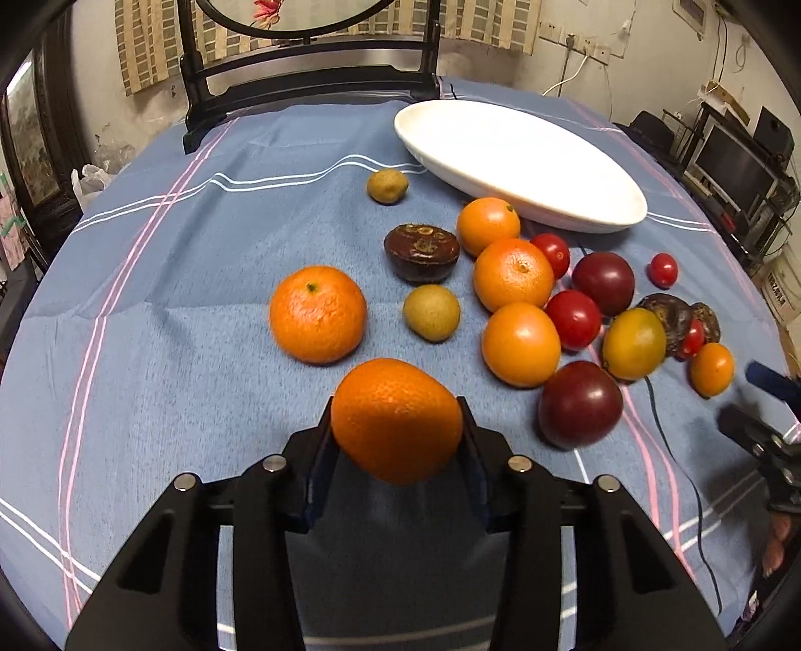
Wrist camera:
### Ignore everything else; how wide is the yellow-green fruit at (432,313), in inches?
1.0 inches

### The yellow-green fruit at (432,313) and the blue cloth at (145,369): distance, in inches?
6.0 inches

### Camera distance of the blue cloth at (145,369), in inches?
4.9 inches

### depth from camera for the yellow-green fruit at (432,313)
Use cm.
13.5 centimeters

